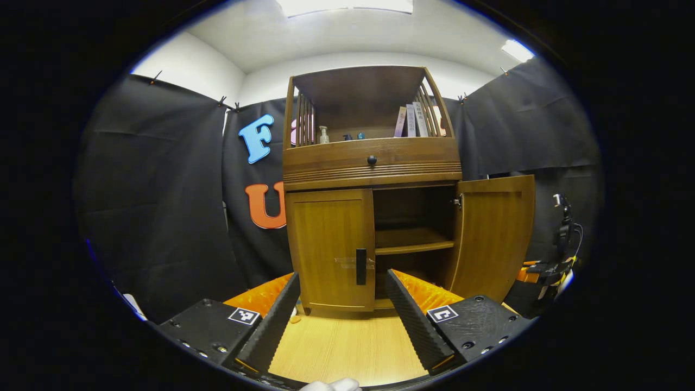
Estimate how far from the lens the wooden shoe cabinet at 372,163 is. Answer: Somewhere near 0.457 meters.
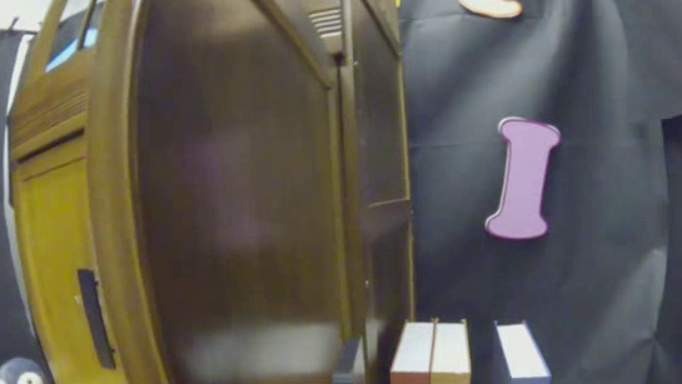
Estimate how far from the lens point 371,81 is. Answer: Somewhere near 0.426 meters.
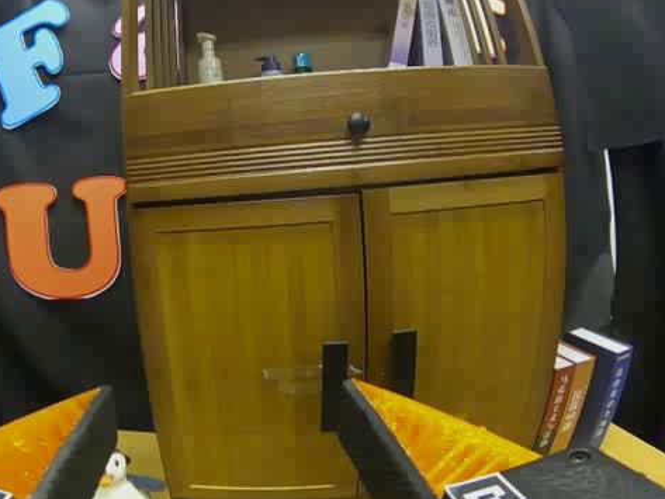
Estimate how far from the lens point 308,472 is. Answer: Somewhere near 0.574 meters.
